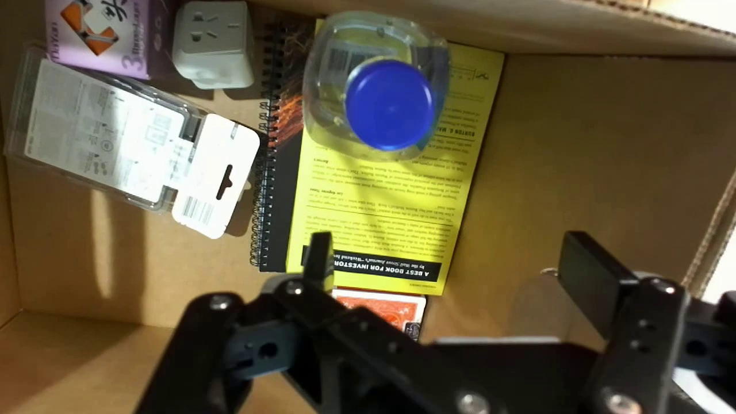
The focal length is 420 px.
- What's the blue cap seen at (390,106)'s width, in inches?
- About 1.1 inches.
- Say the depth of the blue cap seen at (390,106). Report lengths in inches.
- About 5.4 inches.
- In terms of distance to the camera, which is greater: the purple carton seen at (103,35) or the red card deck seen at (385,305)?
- The red card deck.
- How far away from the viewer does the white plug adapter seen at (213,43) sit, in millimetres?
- About 282 millimetres.
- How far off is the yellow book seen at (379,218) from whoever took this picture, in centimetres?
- About 34.9 centimetres.
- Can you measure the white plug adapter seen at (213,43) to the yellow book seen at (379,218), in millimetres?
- About 177 millimetres.
